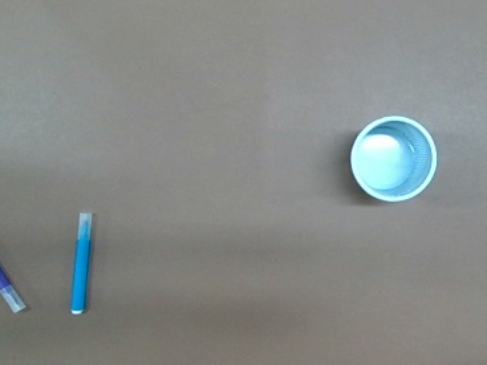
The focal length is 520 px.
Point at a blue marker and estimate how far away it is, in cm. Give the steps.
Pixel: (85, 218)
Edges: (77, 314), (86, 212)
Size in the image = sqrt((86 - 77)**2 + (314 - 212)**2) = 102 px
True size ~ 13.2 cm
Depth = focal length * true size / size in the image = 520 * 13.2 / 102 = 67.3 cm
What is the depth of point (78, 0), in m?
0.624
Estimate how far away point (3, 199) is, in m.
0.657
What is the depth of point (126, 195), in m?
0.651
